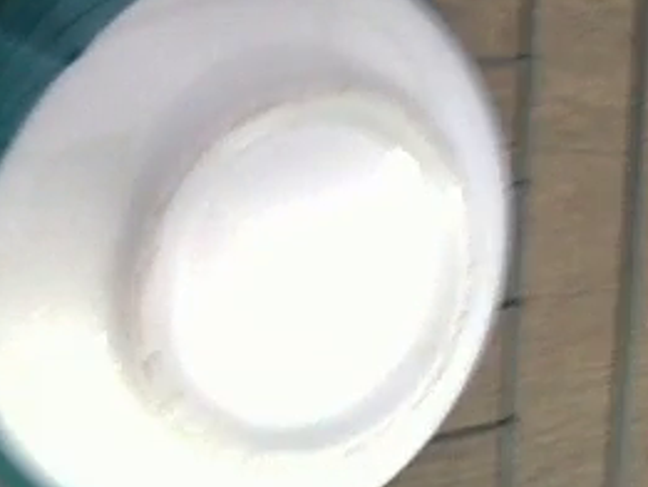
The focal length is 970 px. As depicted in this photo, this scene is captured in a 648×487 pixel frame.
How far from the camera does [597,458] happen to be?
0.32 metres

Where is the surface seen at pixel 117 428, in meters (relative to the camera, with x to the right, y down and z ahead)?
(-0.029, 0.025, 0.135)

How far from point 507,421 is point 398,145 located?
0.17 meters

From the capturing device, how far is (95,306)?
0.13 m

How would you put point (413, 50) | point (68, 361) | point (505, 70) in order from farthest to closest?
point (505, 70)
point (413, 50)
point (68, 361)

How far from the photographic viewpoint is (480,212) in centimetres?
16.5

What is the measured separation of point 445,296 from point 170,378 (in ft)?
0.15

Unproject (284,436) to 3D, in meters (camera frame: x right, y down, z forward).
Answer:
(-0.006, 0.027, 0.143)

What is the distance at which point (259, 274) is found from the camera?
136mm

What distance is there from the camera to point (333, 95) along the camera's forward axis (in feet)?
0.44

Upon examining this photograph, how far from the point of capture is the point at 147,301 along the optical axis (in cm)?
12.8

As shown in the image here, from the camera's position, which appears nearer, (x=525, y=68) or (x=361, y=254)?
(x=361, y=254)

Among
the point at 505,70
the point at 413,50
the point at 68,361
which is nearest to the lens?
the point at 68,361

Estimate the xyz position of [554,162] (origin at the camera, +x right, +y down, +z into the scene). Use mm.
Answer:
(65, -23, 281)

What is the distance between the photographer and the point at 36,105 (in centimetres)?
12.3

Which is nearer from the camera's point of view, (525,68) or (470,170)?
(470,170)

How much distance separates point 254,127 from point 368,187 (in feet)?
0.07

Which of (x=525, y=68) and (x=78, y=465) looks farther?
(x=525, y=68)

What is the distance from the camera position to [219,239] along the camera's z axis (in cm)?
13.3

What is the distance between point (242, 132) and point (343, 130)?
1.6 cm

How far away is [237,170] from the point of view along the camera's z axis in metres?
0.13

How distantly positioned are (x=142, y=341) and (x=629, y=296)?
21.6cm
